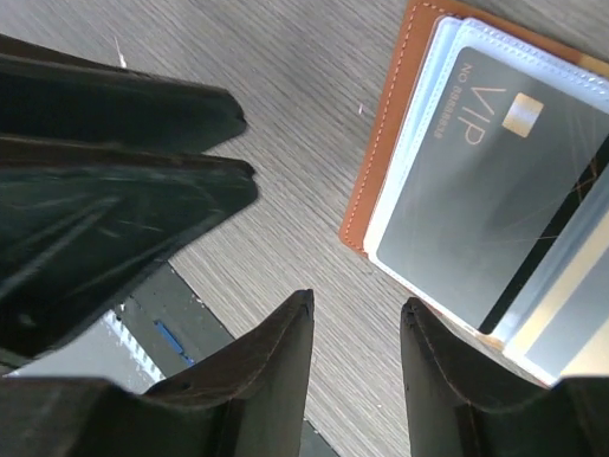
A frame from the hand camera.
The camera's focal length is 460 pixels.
**Question:** Planning a pinch grasp on the grey-green VIP card seen at x=512, y=153: how wide is it, in mm? Just the number.
**Answer:** 53

**Question:** Give me a length estimate for the grey-green VIP card seen at x=512, y=153. Report lengths in mm. Just the number.
**Answer:** 84

